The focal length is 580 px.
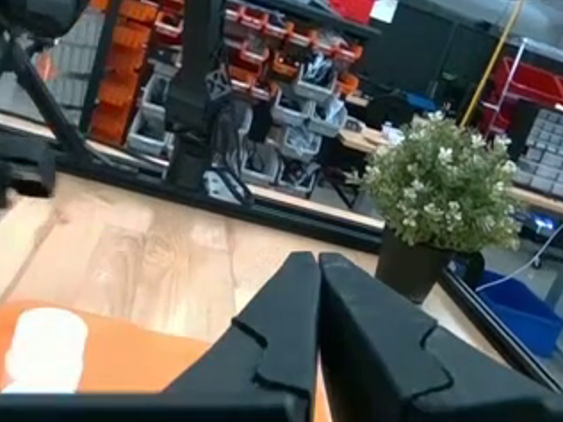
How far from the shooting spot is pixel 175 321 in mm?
490

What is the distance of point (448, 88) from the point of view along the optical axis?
468.8 cm

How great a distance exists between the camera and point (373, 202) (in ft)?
2.178

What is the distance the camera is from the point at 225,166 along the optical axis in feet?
2.574

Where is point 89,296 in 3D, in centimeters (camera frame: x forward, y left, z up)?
(48.0, 16.0, -7.1)

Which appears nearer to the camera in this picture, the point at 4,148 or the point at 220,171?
the point at 4,148

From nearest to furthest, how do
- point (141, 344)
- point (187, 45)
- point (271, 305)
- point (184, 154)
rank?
point (271, 305)
point (141, 344)
point (187, 45)
point (184, 154)

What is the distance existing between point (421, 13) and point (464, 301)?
437.9cm

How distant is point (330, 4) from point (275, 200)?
1.760 meters

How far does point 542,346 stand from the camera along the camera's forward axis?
2810 mm

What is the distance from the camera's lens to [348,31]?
233.7cm

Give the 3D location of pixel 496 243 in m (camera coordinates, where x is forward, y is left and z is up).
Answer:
(0.622, -0.226, -0.033)

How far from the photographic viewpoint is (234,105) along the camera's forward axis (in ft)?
2.463

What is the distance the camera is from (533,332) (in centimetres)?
279.5

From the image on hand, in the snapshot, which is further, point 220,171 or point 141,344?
point 220,171

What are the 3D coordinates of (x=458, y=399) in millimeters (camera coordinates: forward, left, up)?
(58, -17, -18)

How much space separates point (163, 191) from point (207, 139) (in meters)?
0.089

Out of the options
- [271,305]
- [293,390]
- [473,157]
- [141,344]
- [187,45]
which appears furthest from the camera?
[187,45]

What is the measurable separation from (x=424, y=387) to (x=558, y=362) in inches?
127.07

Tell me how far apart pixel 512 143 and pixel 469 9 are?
2671 millimetres

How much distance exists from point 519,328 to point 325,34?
1.648 m

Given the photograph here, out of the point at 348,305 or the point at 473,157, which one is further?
the point at 473,157

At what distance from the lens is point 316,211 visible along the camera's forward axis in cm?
84.2
